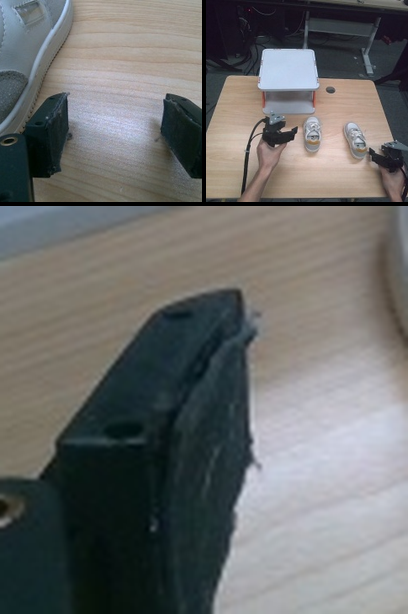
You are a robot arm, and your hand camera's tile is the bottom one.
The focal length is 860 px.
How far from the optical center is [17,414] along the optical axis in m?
0.215

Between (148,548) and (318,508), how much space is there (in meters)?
0.131

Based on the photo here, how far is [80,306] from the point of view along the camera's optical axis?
230mm

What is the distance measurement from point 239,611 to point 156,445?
0.124m

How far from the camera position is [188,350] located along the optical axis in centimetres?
8.7

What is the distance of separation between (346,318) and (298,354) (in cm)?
1.8

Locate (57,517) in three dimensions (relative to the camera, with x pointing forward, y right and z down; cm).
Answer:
(7.1, -1.1, 0.8)

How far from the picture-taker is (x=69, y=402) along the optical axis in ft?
0.709

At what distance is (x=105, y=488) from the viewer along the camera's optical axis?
2.94 inches

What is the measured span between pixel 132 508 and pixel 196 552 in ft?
0.037

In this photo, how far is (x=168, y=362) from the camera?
0.085 m

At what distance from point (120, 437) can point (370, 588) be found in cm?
13.1

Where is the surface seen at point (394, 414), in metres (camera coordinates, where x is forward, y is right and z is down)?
(0.215, 0.048, 0.001)

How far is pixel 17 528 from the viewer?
2.76 inches

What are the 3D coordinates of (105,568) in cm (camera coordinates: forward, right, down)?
(7.8, -0.8, 1.3)

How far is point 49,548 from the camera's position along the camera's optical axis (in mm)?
67

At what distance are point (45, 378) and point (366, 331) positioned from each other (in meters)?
0.082

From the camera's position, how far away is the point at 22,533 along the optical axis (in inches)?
2.73
